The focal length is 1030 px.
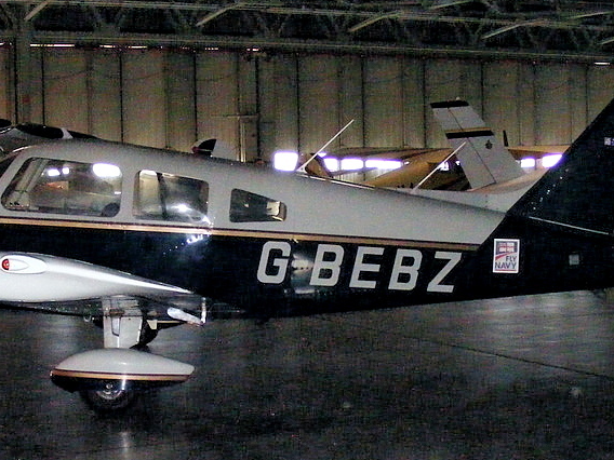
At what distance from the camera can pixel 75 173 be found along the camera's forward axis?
7.70 m

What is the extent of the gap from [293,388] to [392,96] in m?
36.8

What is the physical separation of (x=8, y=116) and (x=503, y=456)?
32.6 meters

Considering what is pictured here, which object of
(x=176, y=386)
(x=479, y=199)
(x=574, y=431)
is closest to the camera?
(x=574, y=431)

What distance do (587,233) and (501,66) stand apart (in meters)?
39.1

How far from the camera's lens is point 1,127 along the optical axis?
50.3 ft

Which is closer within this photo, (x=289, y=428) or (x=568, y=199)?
(x=289, y=428)

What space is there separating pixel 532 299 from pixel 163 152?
779 centimetres

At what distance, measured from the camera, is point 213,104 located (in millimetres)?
41169

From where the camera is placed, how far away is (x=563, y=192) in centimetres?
849

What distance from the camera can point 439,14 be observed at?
35.7 m

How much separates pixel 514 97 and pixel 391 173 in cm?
2099

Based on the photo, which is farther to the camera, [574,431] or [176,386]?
[176,386]

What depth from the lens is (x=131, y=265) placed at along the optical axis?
25.3ft

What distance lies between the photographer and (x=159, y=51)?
131 ft

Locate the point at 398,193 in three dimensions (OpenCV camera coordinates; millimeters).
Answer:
(752, -299, 8603)

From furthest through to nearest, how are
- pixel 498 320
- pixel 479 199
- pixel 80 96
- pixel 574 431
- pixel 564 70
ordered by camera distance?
pixel 564 70 → pixel 80 96 → pixel 498 320 → pixel 479 199 → pixel 574 431

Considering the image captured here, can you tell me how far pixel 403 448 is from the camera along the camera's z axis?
635 centimetres

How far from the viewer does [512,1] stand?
39073 mm

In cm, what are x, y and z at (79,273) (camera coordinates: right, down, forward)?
(-161, 31, 720)

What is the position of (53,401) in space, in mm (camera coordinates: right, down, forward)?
(-1900, 1286, 7578)

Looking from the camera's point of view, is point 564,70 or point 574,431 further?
point 564,70

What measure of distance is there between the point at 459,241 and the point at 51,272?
322 centimetres
